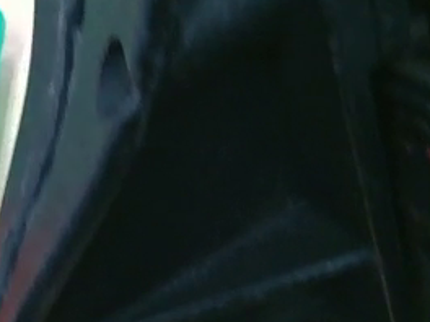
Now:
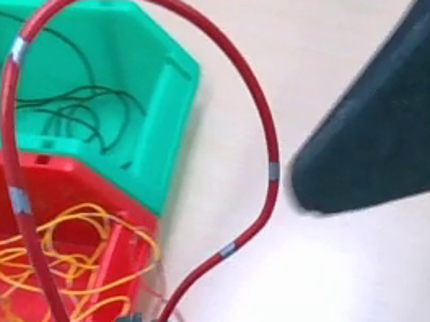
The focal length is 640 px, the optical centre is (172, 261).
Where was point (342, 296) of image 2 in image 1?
hidden
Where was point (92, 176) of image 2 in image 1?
out of view
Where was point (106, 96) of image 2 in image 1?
out of view
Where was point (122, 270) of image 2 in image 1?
out of view
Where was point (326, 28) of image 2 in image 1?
out of view
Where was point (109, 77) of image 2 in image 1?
out of view
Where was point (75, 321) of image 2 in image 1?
out of view
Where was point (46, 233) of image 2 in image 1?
out of view
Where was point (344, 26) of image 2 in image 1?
out of view
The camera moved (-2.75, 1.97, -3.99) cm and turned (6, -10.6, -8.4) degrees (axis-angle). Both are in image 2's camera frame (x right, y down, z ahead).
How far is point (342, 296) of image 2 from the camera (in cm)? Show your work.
In image 1: hidden, so can't triangulate
Estimated depth ≈ 36.1 cm
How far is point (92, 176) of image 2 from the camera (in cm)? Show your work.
In image 1: out of view, so can't triangulate
Estimated depth ≈ 33.7 cm
